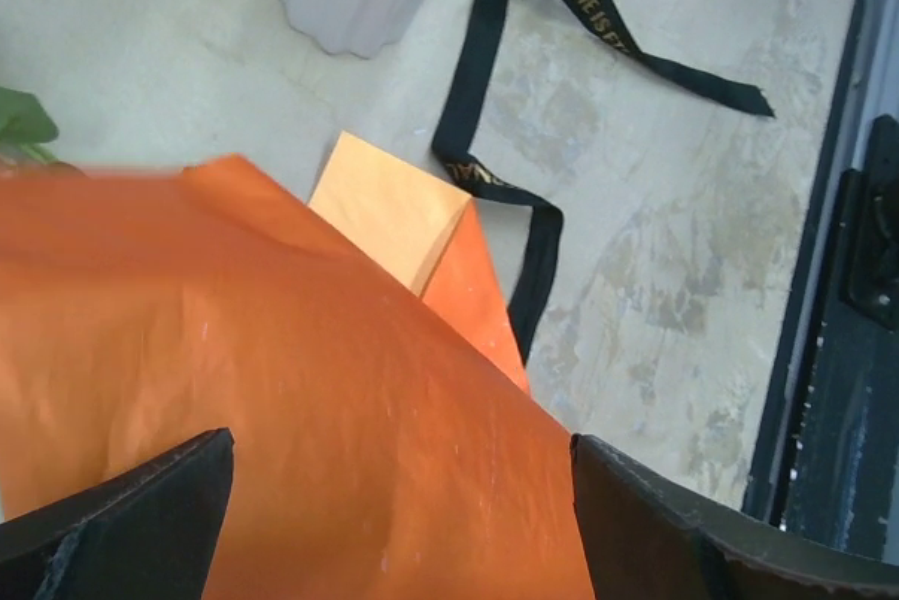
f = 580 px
Laterally, the vase lies away from the gripper tips by 0.037 m to the left.
In the gripper's forward direction, the gap from the tips to the vase measures 0.286 m.
Moving straight along its axis, the tool tip reaches the level of the black ribbon located at <532, 302> after 0.182 m.
